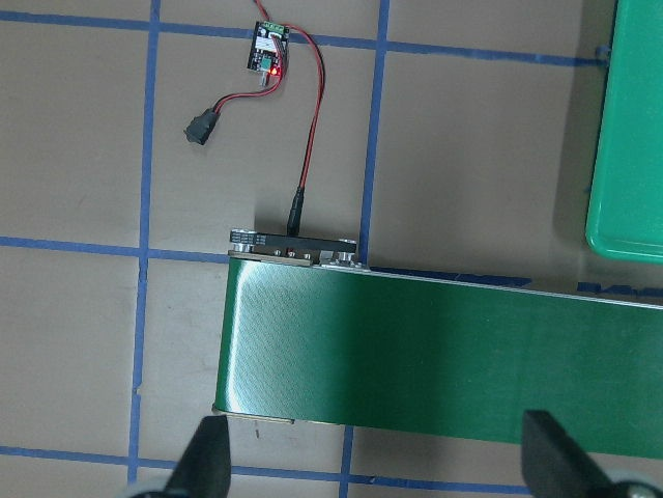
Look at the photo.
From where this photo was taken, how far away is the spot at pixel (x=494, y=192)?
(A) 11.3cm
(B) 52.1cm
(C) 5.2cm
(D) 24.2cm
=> B
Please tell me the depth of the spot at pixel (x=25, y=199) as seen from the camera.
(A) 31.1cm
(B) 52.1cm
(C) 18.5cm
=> B
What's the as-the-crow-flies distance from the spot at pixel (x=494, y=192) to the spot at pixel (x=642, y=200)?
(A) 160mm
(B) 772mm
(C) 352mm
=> A
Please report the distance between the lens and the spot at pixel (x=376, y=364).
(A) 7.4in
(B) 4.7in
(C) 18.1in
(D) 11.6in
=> C
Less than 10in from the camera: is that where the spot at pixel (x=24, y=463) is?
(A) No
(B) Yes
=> A
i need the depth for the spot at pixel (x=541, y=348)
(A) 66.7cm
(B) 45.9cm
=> B
